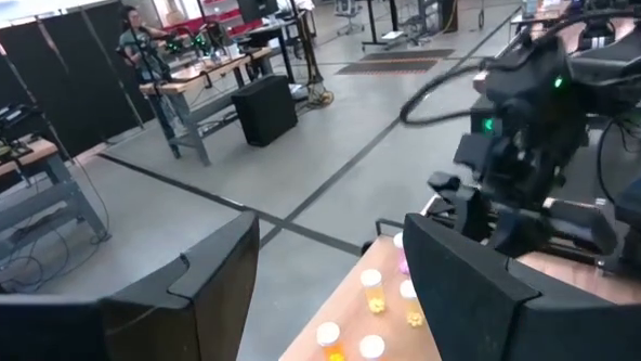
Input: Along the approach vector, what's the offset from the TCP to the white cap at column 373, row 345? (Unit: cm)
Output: About 24.4 centimetres
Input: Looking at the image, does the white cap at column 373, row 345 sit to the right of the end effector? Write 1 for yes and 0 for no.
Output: 1
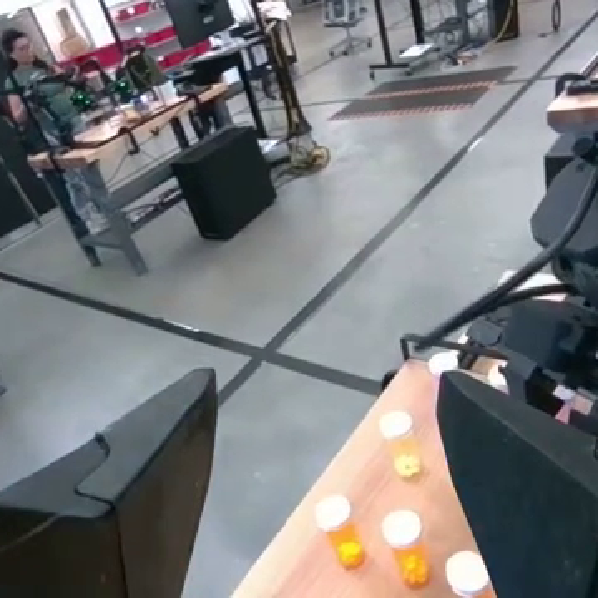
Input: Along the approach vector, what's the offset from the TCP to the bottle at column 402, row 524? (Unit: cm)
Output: About 20.7 centimetres
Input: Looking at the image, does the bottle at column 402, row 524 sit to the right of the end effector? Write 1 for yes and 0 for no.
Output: 1
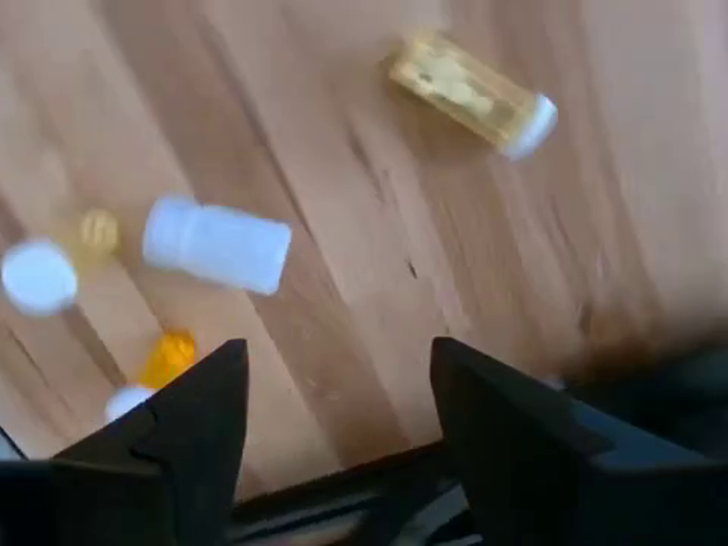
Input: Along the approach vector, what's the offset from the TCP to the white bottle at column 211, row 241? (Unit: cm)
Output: About 8.5 centimetres
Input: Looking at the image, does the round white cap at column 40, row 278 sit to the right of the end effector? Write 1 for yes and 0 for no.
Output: 0
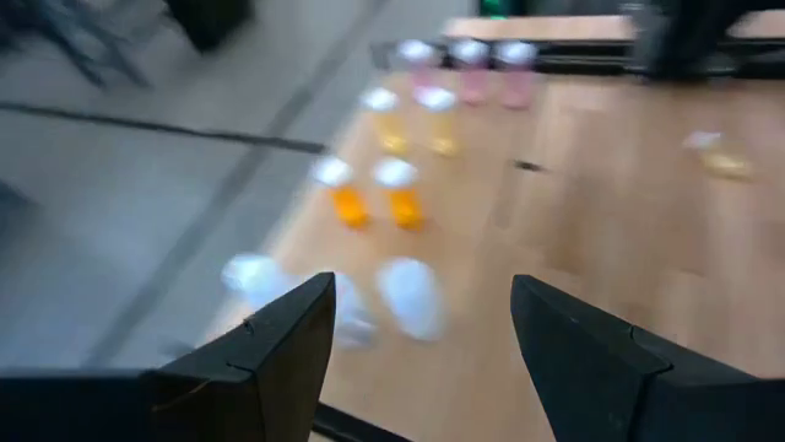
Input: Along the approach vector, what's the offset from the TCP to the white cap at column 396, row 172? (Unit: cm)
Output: About 20.5 centimetres
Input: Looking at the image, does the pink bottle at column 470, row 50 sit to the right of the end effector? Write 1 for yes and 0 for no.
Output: 1
